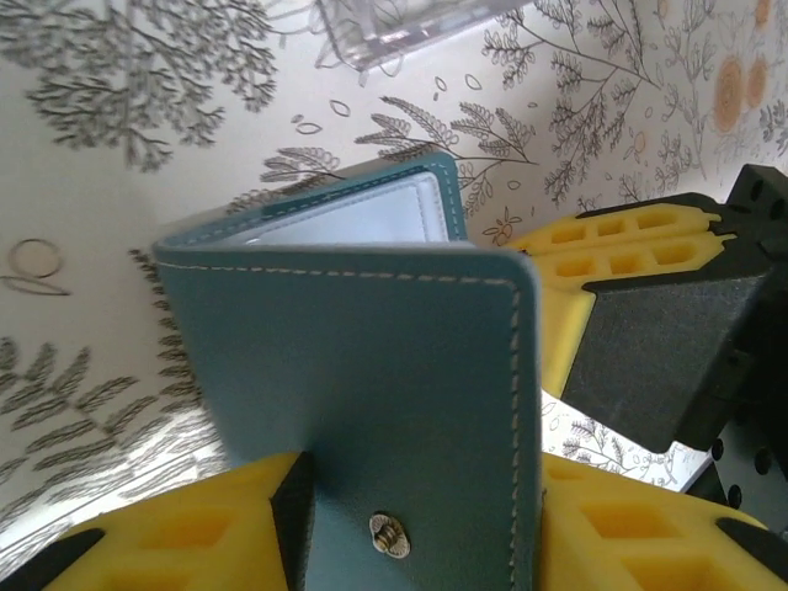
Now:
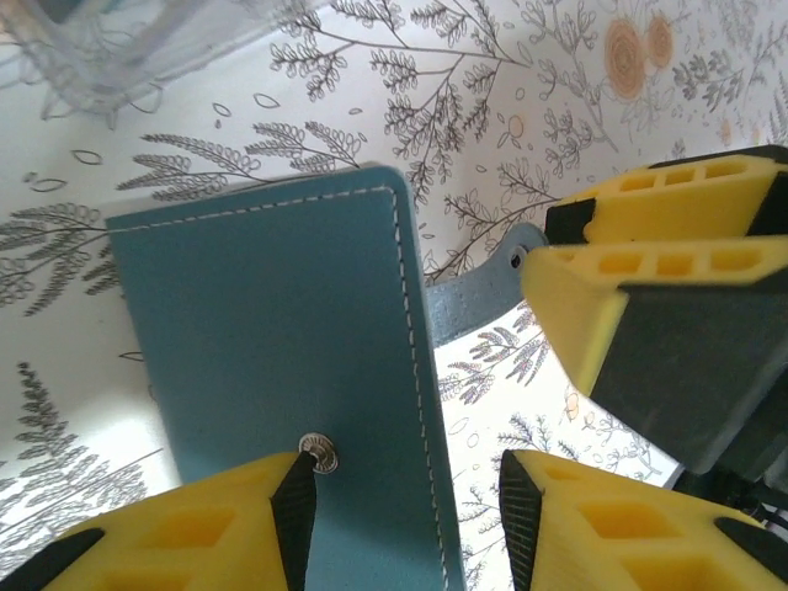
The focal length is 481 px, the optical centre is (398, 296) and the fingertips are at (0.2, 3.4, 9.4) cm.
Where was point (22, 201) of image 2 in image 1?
[288, 139]
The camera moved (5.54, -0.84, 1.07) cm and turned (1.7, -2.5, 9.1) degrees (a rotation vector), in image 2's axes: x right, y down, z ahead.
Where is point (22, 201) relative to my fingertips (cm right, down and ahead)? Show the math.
Same point in image 1: (288, 139)
Lens distortion: small
With the camera's turn undone = (288, 139) rotated by (-1.7, 2.5, -9.1) degrees = (289, 173)
Disparity in x = 289 - 22 = 267 px
Pixels from centre = 289 - 398 = -109 px
Depth = (focal length * move right - pixels from centre * move ahead) / disparity = (481 * 5.54 - (-109) * 1.07) / 267 = (2664.74 - (-116.63)) / 267 = 2781.37 / 267 = 10.4 cm
Right of the camera = (x - centre x) * depth / focal length = (22 - 398) * 10.4 / 481 = -8.1 cm
Down from the camera = (y - centre y) * depth / focal length = (201 - 296) * 10.4 / 481 = -2.1 cm
From the fingertips = (right, down, depth) - fingertips = (-8.1, -2.1, 10.4) - (0.2, 3.4, 9.4) = (-8.3, -5.5, 1.0) cm
Would the fingertips close on that exact spot? no
